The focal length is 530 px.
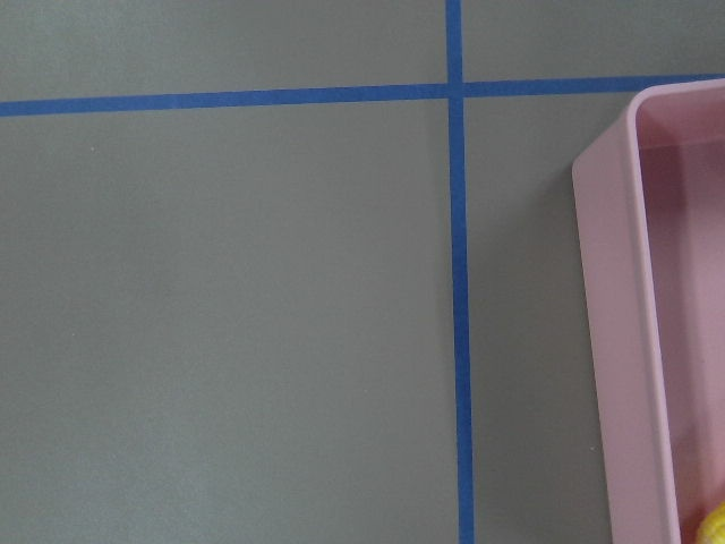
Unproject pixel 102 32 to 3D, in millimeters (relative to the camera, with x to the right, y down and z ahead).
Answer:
(-177, -165, 357)

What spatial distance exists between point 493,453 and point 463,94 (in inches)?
9.37

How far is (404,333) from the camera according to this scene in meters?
0.350

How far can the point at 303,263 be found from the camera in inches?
13.88

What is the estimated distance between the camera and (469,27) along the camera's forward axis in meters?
0.346

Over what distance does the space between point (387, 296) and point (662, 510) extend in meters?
0.188

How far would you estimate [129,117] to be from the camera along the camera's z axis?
14.02 inches

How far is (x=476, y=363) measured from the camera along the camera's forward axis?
348mm

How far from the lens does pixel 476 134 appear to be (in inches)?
13.66

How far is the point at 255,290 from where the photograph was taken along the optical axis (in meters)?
0.354

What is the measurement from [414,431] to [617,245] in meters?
0.173

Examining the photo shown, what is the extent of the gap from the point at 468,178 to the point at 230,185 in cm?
15.9

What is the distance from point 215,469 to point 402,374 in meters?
0.142

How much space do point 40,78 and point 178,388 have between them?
232mm

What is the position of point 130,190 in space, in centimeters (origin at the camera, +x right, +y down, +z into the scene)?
(-15.7, -5.7, 35.7)

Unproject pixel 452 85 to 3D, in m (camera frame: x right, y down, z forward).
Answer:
(0.059, -0.125, 0.347)

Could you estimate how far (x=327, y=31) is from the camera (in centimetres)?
35.0

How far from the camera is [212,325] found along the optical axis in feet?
1.167
